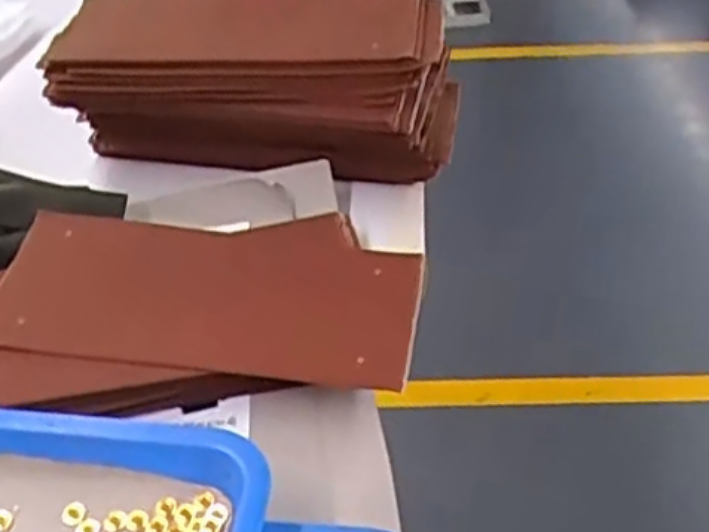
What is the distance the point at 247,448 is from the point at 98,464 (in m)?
0.07

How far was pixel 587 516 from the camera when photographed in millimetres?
1413

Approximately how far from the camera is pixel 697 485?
1.41 meters

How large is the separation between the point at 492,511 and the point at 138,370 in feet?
3.40

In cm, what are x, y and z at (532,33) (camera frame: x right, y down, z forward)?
(47.8, -62.2, 241.3)

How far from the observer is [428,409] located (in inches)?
55.28

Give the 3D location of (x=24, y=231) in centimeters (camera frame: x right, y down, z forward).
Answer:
(-20.9, -2.2, 57.1)

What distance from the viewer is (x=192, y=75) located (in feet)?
1.96

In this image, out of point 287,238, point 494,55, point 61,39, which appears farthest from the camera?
point 494,55

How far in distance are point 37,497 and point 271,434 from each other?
5.05 inches

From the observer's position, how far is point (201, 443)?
420 mm

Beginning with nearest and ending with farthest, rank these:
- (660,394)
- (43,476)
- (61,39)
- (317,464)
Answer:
(43,476) → (317,464) → (61,39) → (660,394)

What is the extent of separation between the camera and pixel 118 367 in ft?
1.63

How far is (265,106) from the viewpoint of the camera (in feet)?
1.95

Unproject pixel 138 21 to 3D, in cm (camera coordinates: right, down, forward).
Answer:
(-15.8, -17.9, 66.3)

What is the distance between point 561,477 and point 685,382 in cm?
24.5

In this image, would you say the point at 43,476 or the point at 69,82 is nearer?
the point at 43,476

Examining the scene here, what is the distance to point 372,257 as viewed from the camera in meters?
0.56

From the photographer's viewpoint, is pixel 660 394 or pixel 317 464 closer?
pixel 317 464

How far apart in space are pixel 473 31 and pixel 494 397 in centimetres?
125.6

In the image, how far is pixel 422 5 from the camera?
0.63 m

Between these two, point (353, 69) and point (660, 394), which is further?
point (660, 394)

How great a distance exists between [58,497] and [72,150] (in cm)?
35.0
